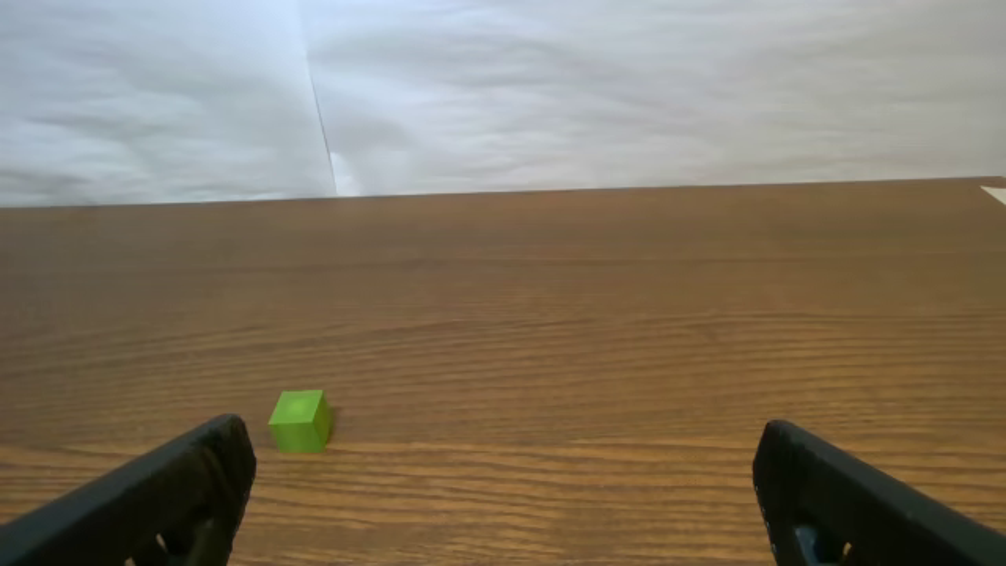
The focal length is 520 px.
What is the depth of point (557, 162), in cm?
61.9
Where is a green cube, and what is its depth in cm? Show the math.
Location: (302, 415)
Edge pixels: (269, 421), (330, 421)
Size in pixels = 330 - 269 = 61 px
Physical size ≈ 3.5 cm
Depth = focal length * physical size / size in pixels = 520 * 3.5 / 61 = 29.8 cm
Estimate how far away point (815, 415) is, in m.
0.320
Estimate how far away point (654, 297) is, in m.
0.435
